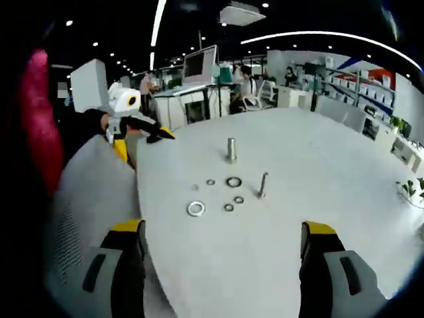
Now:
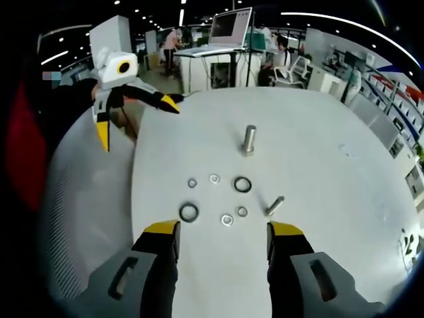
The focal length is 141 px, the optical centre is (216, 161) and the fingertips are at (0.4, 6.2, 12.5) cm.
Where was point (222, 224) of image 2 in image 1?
[224, 212]
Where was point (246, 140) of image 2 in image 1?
[229, 150]
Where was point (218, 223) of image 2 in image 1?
[221, 212]
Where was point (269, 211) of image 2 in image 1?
[260, 194]
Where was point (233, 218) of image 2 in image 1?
[233, 206]
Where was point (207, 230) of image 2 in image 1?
[214, 218]
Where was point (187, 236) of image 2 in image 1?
[197, 225]
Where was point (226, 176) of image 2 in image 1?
[220, 179]
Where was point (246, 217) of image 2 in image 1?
[243, 203]
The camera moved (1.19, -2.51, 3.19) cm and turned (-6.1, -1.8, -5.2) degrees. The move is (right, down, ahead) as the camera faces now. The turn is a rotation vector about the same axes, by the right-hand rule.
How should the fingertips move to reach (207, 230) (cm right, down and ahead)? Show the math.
In image 1: (214, 218)
Lens distortion: too large to triangulate
Depth by eye ≈ 19.6 cm
Right of the camera ≈ -1.4 cm
Down from the camera ≈ 10.5 cm
Offset = (right, down, depth) - fingertips = (-1.4, 10.5, 19.6) - (0.4, 6.2, 12.5) = (-1.8, 4.3, 7.1) cm
Would the fingertips close on that exact spot? no
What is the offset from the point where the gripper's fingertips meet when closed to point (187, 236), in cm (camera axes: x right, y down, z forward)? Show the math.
In image 1: (197, 225)
Lens distortion: too large to triangulate
Depth by eye ≈ 19.0 cm
Right of the camera ≈ -4.5 cm
Down from the camera ≈ 11.4 cm
Offset = (right, down, depth) - fingertips = (-4.5, 11.4, 19.0) - (0.4, 6.2, 12.5) = (-4.9, 5.2, 6.5) cm
Would the fingertips close on that exact spot? no
